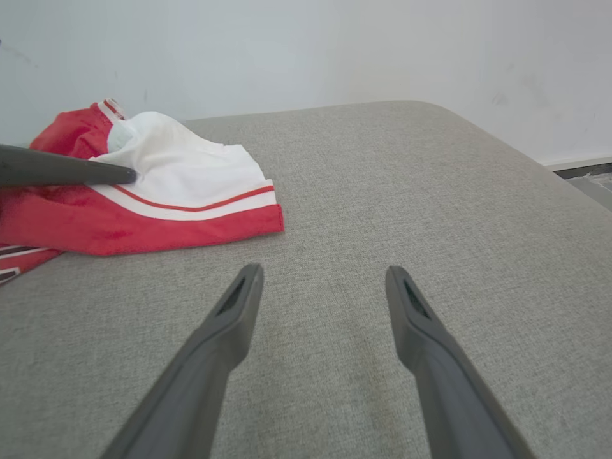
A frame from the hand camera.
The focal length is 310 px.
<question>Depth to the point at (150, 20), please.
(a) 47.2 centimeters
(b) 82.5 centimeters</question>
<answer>(a) 47.2 centimeters</answer>
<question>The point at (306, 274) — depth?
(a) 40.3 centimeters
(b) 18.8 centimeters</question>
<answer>(b) 18.8 centimeters</answer>
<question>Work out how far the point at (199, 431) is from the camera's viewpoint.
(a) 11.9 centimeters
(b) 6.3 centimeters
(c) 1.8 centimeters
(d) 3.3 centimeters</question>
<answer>(b) 6.3 centimeters</answer>
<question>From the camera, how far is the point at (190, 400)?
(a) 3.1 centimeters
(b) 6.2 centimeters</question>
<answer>(b) 6.2 centimeters</answer>
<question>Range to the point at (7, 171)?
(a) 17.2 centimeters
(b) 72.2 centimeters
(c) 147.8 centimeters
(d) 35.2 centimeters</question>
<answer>(a) 17.2 centimeters</answer>
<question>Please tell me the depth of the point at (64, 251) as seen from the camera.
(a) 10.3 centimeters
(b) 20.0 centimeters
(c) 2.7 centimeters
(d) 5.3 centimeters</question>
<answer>(b) 20.0 centimeters</answer>
